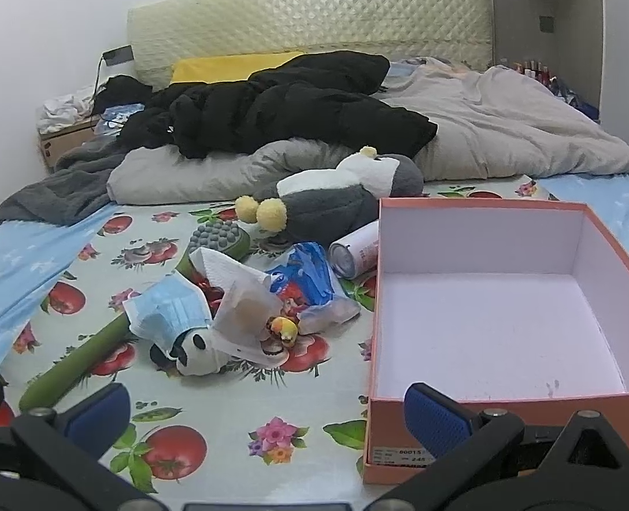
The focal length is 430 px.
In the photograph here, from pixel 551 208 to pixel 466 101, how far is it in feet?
2.210

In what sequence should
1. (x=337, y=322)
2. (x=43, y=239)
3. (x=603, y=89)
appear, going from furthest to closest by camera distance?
(x=603, y=89), (x=43, y=239), (x=337, y=322)

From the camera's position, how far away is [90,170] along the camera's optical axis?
1.075 metres

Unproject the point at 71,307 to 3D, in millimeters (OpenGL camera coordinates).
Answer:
(-381, -78, -598)

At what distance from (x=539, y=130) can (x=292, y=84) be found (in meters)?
0.605

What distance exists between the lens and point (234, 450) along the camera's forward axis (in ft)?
1.277

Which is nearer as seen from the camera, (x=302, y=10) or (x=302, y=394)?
(x=302, y=394)

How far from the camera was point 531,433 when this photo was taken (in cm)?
8.8

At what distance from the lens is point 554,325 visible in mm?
491

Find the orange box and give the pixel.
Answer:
[383,344]

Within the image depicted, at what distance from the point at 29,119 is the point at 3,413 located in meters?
1.779

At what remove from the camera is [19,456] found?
0.069m

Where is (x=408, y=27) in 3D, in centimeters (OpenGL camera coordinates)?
(48.2, 111.6, -186.3)

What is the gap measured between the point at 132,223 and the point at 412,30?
1.708m

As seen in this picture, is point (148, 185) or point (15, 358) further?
point (148, 185)

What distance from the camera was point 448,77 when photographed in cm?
126.9

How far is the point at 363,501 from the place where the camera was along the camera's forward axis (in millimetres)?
333

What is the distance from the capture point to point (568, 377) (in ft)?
1.363
